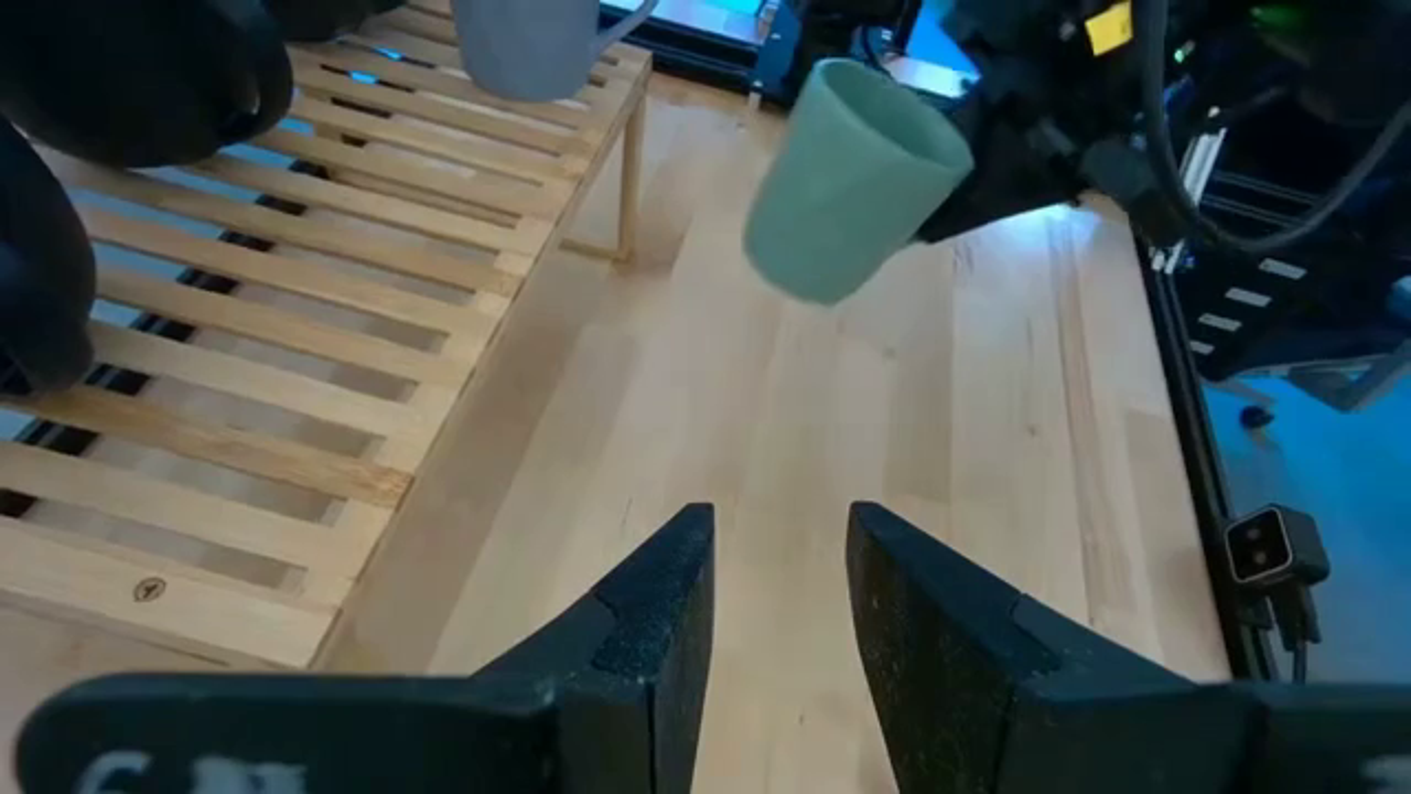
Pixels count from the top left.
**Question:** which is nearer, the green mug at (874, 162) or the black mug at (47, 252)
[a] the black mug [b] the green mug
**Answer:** a

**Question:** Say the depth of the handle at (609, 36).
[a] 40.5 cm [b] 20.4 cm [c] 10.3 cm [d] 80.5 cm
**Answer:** a

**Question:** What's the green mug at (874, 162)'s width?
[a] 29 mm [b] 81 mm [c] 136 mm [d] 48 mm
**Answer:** b

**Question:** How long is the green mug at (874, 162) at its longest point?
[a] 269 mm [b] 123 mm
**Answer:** b

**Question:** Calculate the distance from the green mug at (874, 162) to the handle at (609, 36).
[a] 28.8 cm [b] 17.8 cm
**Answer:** b

